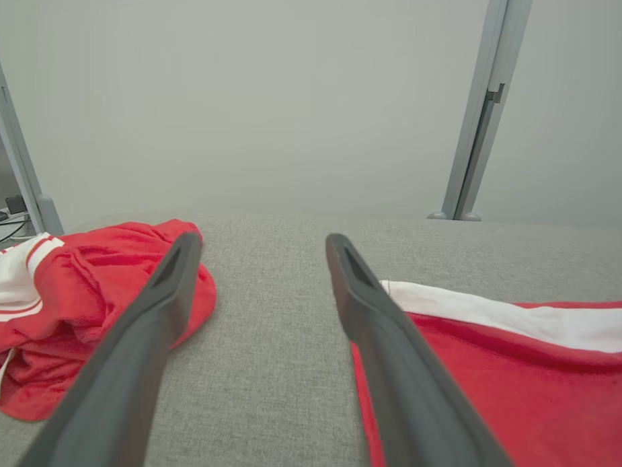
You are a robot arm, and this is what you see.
From this vantage point, how far off is the metal frame leg near x=5, y=116? Answer in centimetres. A rough figure will do. -> The camera sees the metal frame leg near x=5, y=116 at a depth of 68 centimetres.
ok so the spot at pixel x=128, y=22 and the spot at pixel x=398, y=337, which one is further away from the camera in this shot -> Of the two, the spot at pixel x=128, y=22 and the spot at pixel x=398, y=337, the farther is the spot at pixel x=128, y=22.
is the spot at pixel x=576, y=170 closer than 38 centimetres to the camera
Write 1 for yes and 0 for no. -> 0
Relative to the camera, is the spot at pixel x=218, y=157 nearer than the spot at pixel x=169, y=312? Write 1 for yes and 0 for no. -> 0
Depth to the spot at pixel x=353, y=44, please. Answer in centimetres. A rough figure will do. -> The spot at pixel x=353, y=44 appears at a camera distance of 59 centimetres.
How far away from the viewer does the spot at pixel x=592, y=93 sit? Answer in centimetres. A rough figure will do. -> From where the picture was taken, the spot at pixel x=592, y=93 is about 62 centimetres away.
Find the distance between the spot at pixel x=353, y=44 and the metal frame leg near x=5, y=116. Answer in centimetres. A rough figure will do. -> The distance from the spot at pixel x=353, y=44 to the metal frame leg near x=5, y=116 is 82 centimetres.
